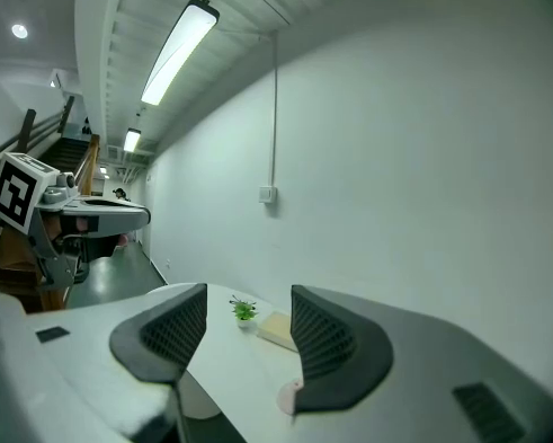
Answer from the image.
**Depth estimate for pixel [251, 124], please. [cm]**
96.3cm.

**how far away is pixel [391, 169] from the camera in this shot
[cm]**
54.2cm.

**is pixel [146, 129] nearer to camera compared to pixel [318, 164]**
No.

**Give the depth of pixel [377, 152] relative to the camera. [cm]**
56.4cm.

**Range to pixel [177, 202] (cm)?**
171.0cm.

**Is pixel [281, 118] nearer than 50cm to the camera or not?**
No.

